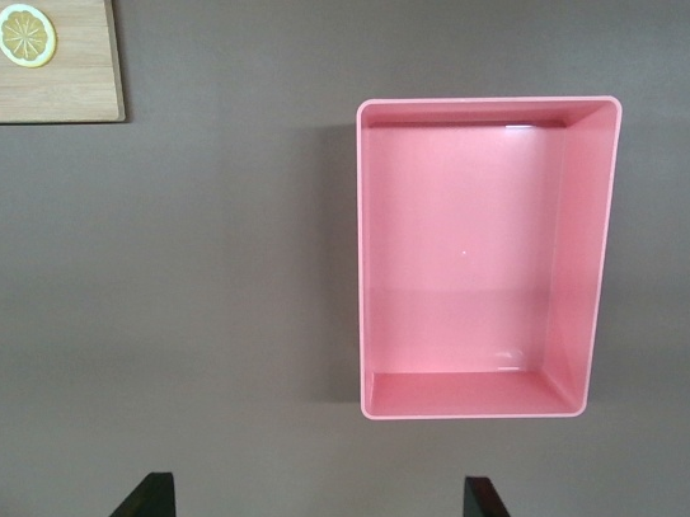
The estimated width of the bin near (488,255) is 25.8 cm.
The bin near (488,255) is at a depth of 57.5 cm.
